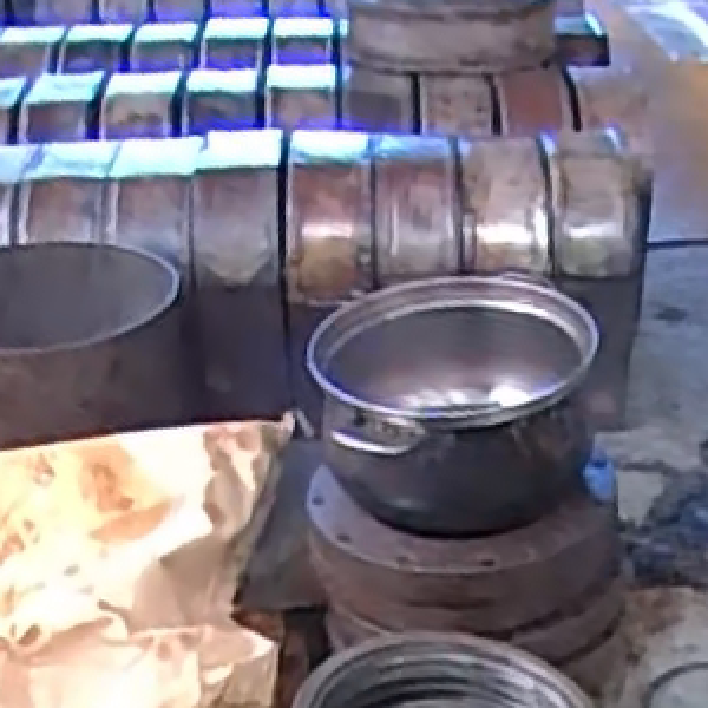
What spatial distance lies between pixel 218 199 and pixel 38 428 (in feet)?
1.303

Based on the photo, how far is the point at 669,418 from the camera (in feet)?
5.139

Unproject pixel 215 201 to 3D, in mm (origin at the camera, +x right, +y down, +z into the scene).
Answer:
(-145, -161, 1511)

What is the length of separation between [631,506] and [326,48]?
1.089 metres

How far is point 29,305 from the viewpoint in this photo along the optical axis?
136.1 cm

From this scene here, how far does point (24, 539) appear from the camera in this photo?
3.530 ft

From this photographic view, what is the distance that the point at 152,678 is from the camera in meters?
1.014

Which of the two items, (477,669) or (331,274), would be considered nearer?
(477,669)

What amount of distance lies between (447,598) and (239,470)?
0.251 metres

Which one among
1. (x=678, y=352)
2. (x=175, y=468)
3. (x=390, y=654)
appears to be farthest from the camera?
(x=678, y=352)

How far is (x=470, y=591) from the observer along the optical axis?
3.369ft

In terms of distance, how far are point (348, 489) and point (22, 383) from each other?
1.000 feet

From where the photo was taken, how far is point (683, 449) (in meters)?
1.478

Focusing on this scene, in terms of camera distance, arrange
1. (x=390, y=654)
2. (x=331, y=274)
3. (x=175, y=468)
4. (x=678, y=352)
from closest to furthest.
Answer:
1. (x=390, y=654)
2. (x=175, y=468)
3. (x=331, y=274)
4. (x=678, y=352)

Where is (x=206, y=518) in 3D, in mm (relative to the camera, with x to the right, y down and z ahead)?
(-115, 128, 1125)

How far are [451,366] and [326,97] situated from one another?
713 millimetres

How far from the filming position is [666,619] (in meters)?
1.174

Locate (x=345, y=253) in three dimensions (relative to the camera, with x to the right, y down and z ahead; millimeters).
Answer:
(-9, -104, 1487)

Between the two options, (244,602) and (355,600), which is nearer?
(355,600)

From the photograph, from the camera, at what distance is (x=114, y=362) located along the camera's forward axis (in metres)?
1.192

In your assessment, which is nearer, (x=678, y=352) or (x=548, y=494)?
(x=548, y=494)

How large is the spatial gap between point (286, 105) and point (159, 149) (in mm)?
218

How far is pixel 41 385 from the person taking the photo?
1.208m
